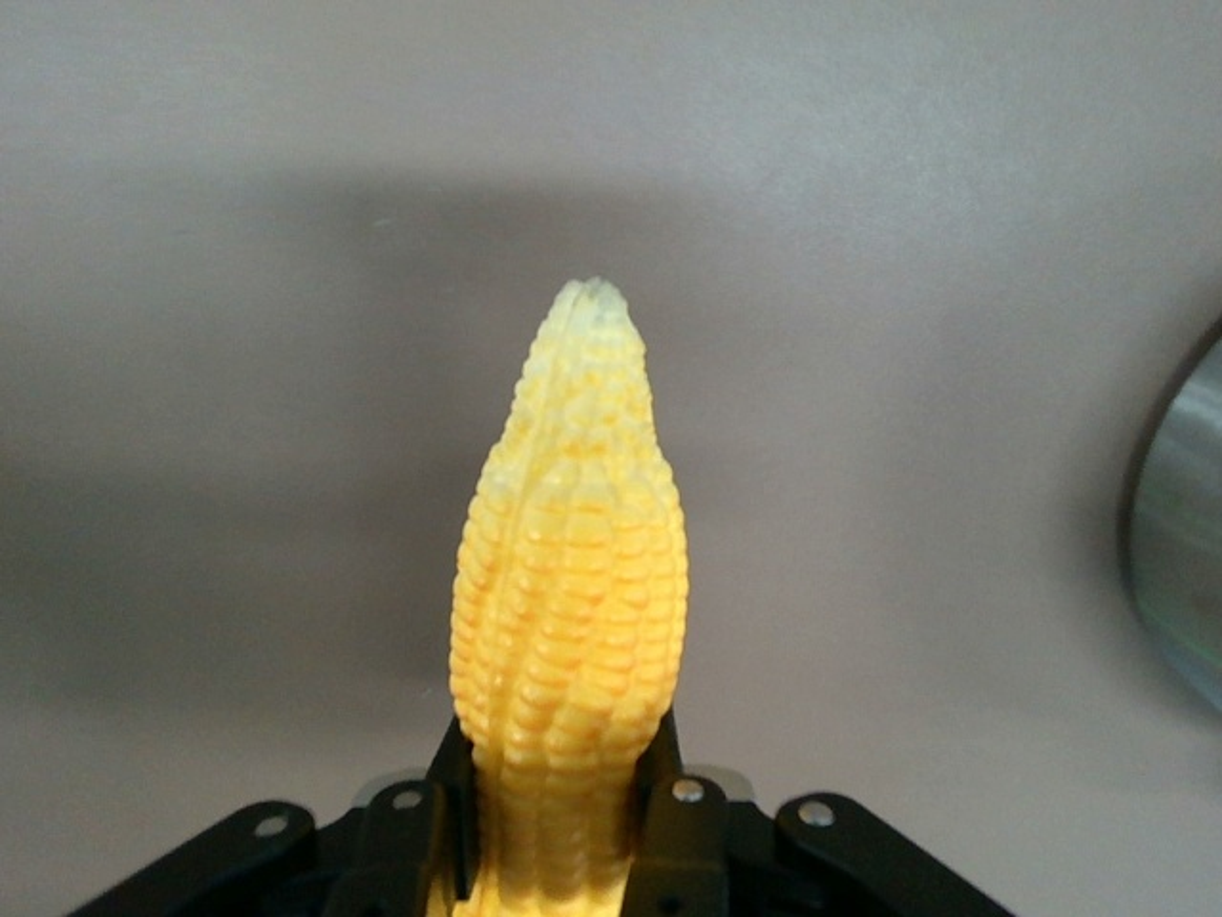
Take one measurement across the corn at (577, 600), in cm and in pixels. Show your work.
Actual span: about 4.0 cm
Edge pixels: (456, 594), (684, 607)
Apparent span = sqrt((684 - 456)^2 + (607 - 594)^2) = 228 px
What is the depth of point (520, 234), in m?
0.268
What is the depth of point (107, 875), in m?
0.396
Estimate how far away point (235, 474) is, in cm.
30.8
